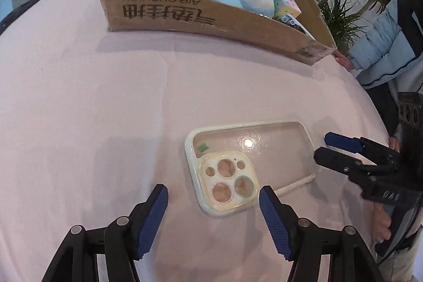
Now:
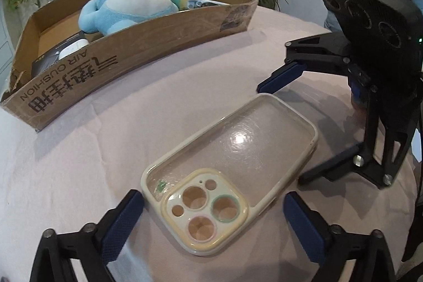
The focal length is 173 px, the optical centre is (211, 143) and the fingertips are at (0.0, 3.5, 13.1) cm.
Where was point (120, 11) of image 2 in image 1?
out of view
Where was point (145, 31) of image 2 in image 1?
[246, 18]
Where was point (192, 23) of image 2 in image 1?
[280, 35]
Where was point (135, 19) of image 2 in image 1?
[243, 3]
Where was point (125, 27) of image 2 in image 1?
[236, 5]
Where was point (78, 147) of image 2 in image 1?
[146, 64]
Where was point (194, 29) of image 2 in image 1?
[278, 39]
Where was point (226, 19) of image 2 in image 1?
[305, 47]
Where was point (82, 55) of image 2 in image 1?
[194, 2]
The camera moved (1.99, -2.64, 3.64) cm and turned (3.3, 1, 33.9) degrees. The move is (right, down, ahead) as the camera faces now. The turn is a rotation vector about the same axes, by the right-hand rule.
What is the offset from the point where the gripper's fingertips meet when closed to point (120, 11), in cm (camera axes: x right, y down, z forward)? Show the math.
In image 1: out of view, so can't triangulate
Estimated depth ~ 15.2 cm
Right of the camera ~ -11.9 cm
Down from the camera ~ -17.3 cm
From the fingertips = (right, down, depth) - fingertips = (-11.9, -17.3, 15.2) - (0.0, 3.5, 13.1) = (-11.9, -20.8, 2.1) cm
Between the fingers? no
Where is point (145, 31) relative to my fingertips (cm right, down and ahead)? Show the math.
In image 1: (246, 18)
Lens distortion: too large to triangulate
Estimated depth ~ 16.5 cm
Right of the camera ~ -8.0 cm
Down from the camera ~ -13.5 cm
From the fingertips = (right, down, depth) - fingertips = (-8.0, -13.5, 16.5) - (0.0, 3.5, 13.1) = (-8.0, -17.0, 3.4) cm
Between the fingers? no
